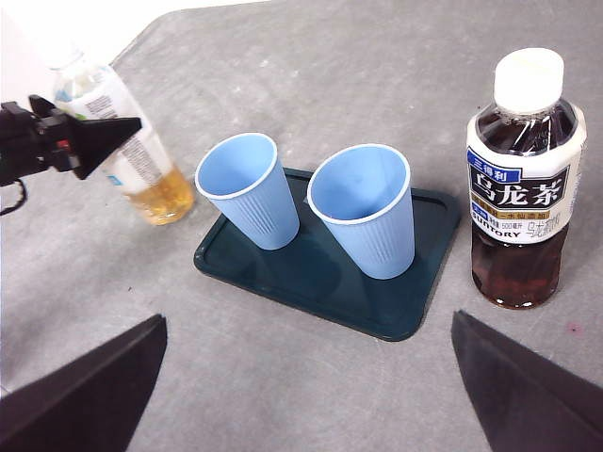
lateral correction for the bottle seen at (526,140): right
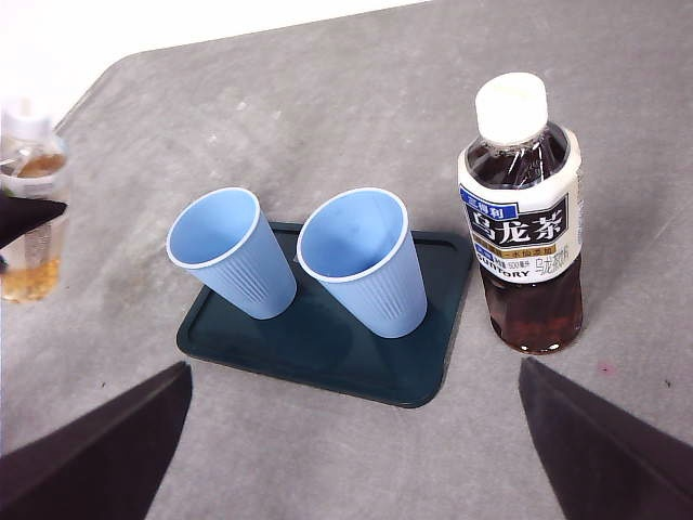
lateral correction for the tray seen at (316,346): left
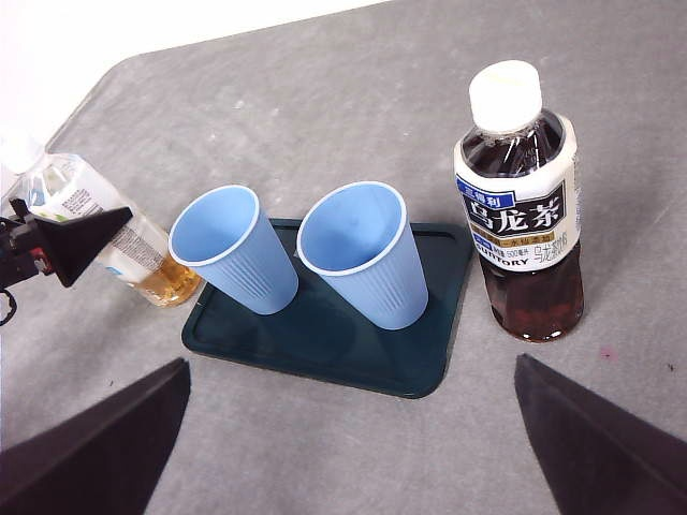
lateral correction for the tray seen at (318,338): left
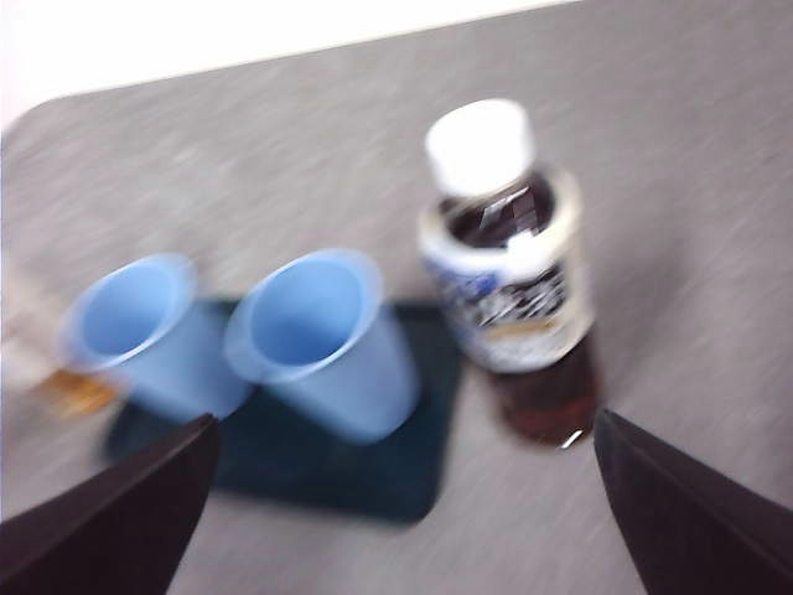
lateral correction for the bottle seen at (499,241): right
